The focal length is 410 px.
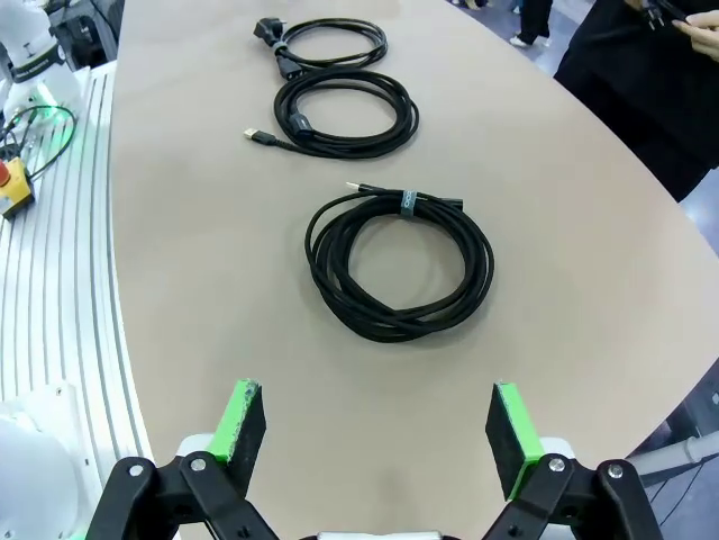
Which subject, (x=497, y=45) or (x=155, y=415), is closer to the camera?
(x=155, y=415)

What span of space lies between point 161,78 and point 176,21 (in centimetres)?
22.4

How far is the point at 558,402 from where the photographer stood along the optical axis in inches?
10.58

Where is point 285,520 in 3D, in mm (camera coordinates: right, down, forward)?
(-48, 154, 224)

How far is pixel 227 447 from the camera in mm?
98

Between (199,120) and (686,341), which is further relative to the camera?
(199,120)

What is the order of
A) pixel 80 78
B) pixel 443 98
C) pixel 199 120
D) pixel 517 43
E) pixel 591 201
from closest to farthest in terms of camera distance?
pixel 591 201, pixel 199 120, pixel 443 98, pixel 80 78, pixel 517 43

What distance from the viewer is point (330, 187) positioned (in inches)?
14.36

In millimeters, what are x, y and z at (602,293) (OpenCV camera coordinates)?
(216, 13, 318)

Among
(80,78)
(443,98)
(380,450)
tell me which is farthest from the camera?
(80,78)

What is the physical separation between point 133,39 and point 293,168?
501 mm

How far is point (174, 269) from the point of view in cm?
31.5

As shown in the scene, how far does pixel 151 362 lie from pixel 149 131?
11.29 inches

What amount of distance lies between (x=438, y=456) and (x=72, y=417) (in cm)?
40.5

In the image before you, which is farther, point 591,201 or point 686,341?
point 591,201

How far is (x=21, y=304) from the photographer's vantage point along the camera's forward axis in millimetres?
446

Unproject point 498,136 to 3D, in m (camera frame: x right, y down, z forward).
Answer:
(0.153, -0.158, 0.416)

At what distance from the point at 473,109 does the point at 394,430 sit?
1.209ft

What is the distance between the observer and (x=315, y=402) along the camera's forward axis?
26.7 centimetres

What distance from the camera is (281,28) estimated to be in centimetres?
49.8

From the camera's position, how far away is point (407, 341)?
29.1 centimetres

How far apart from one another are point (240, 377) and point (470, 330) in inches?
6.76

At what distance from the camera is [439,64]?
1.617ft
